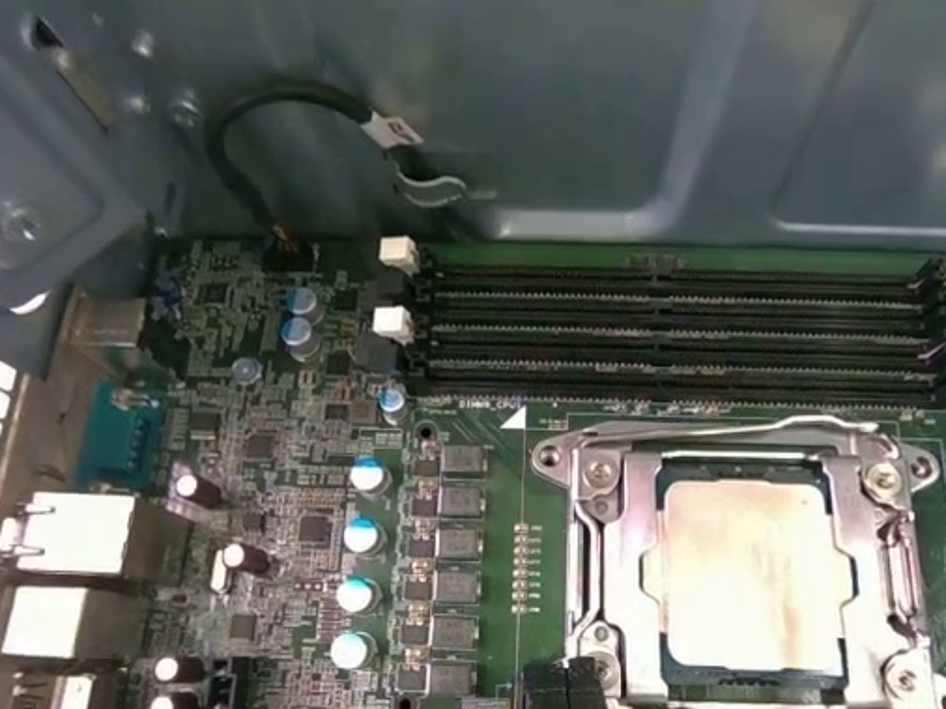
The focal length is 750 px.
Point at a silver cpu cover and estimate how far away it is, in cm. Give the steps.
Location: (745, 556)
Opposite edges: (567, 589), (920, 578)
Size in the image = sqrt((920 - 567)^2 + (589 - 578)^2) = 353 px
Physical size: about 8.3 cm
Distance from the camera = focal length * physical size / size in the image = 750 * 8.3 / 353 = 17.6 cm
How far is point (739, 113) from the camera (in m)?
0.162
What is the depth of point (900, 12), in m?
0.134
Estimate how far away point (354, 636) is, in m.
0.169
